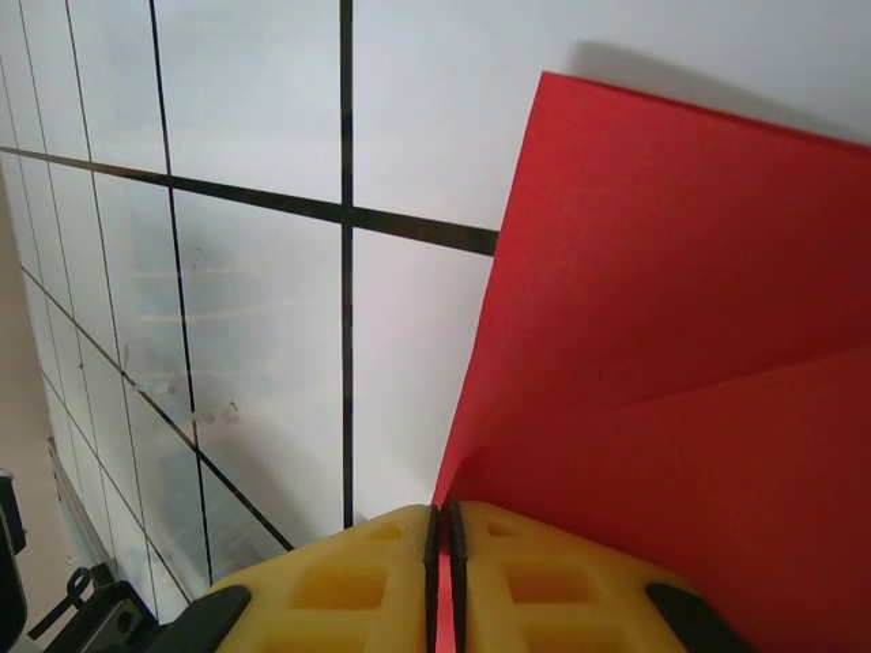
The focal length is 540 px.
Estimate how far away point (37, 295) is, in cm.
44.1
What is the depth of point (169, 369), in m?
0.211
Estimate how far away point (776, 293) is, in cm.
5.4
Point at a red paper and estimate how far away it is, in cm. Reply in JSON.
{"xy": [667, 397], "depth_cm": 6.3}
